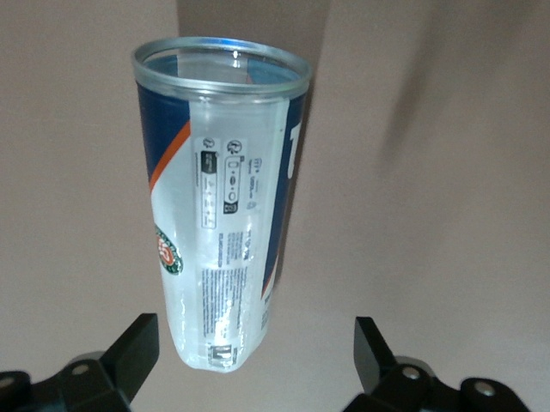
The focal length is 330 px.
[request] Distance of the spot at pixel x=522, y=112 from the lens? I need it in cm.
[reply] 18.1
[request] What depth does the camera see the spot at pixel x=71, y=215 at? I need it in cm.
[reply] 25.6
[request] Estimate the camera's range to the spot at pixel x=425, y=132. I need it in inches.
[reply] 7.6
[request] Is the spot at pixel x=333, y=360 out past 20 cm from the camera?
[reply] Yes
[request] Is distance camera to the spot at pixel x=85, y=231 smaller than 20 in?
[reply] Yes
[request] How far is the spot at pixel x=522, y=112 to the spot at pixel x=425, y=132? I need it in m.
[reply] 0.050
